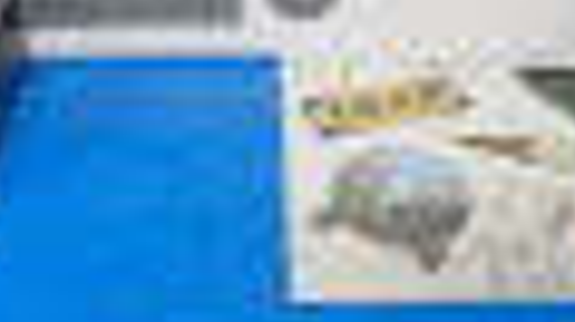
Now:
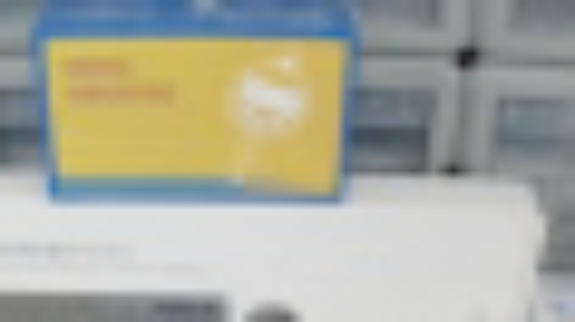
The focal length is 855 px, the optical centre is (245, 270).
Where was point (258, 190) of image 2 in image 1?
out of view
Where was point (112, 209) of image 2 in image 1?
out of view
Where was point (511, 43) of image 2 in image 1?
out of view
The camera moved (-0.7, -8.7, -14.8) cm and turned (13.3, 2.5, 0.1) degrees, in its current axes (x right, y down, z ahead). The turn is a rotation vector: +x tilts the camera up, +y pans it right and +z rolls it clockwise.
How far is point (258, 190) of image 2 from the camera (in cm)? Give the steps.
In image 1: out of view, so can't triangulate
Depth: about 42.9 cm
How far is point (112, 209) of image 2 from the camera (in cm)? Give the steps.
In image 1: out of view, so can't triangulate
Depth: about 43.8 cm
